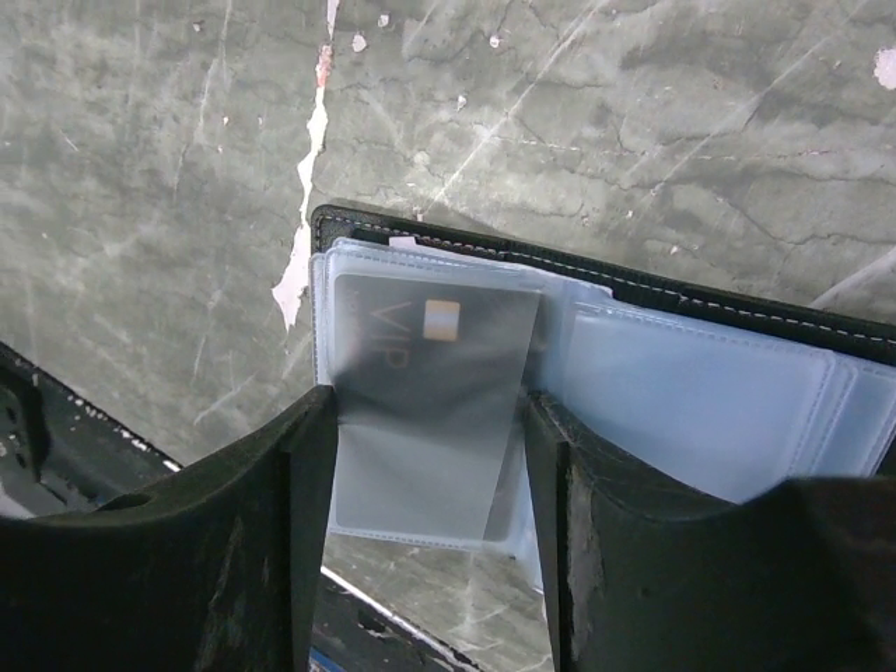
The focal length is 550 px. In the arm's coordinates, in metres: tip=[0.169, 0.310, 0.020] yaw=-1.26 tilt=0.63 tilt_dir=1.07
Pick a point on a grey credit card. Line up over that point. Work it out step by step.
Grey credit card: at (434, 350)
Where the gripper would land: (447, 394)
Gap right in the picture ~ -0.003 m
Gap up in the picture ~ 0.014 m
Picture right, in the arm's axes = (cos(yaw), sin(yaw)) = (cos(-1.26), sin(-1.26)) = (0.306, -0.952)
Picture up, in the arm's axes = (-sin(yaw), cos(yaw)) = (0.952, 0.306)
Move = gap right * picture right + gap up * picture up = -0.003 * (0.306, -0.952) + 0.014 * (0.952, 0.306) = (0.012, 0.007) m
Goal = tip + move = (0.169, 0.310) + (0.012, 0.007) = (0.181, 0.317) m
Length of the move = sqrt(0.012**2 + 0.007**2) = 0.014 m
Lined up before moving (within 0.02 m)? 0.014 < 0.02, so yes
